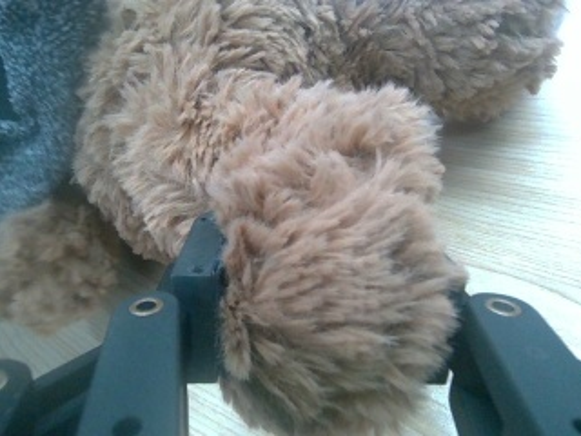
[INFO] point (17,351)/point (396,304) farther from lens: Point (17,351)
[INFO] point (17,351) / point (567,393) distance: 23.0 centimeters
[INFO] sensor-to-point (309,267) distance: 7.0 centimeters
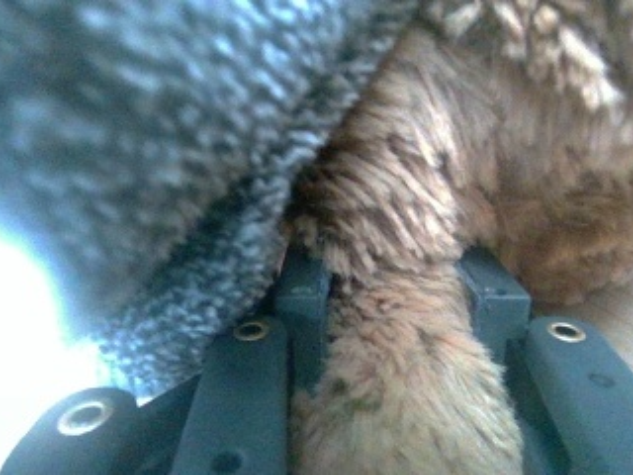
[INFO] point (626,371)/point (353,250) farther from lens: Point (353,250)
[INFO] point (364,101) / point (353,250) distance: 2.6 centimeters
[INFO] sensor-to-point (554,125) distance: 7.2 centimeters
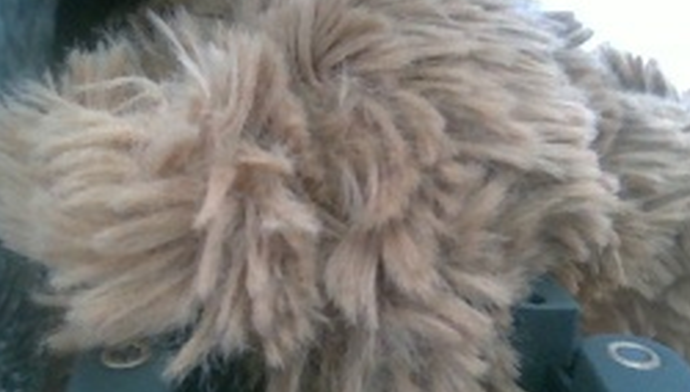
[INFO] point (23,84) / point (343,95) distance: 4.2 centimeters
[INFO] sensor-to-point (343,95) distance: 7.4 centimeters
